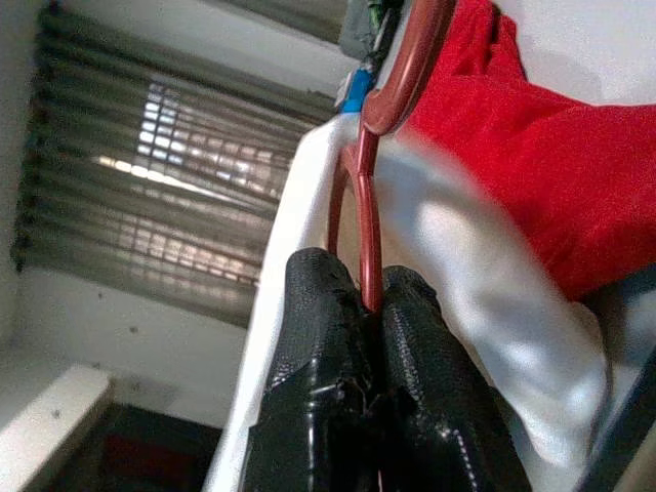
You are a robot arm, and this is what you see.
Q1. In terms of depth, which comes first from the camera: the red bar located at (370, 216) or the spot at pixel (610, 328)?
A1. the red bar located at (370, 216)

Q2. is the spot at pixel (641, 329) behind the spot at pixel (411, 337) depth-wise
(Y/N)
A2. Y

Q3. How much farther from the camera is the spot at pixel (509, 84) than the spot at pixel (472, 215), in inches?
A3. 5.9 inches

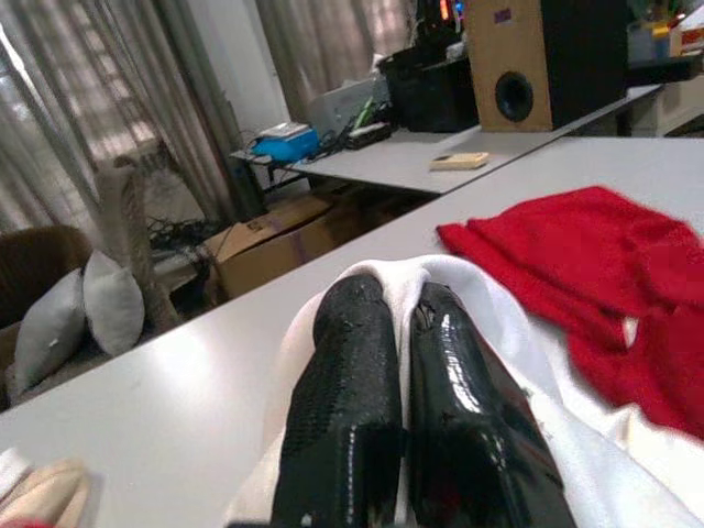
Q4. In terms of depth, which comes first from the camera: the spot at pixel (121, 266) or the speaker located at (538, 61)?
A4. the speaker located at (538, 61)

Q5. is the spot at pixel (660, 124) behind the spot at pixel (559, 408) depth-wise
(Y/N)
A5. Y

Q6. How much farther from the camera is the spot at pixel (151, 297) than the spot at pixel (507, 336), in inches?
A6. 44.5 inches

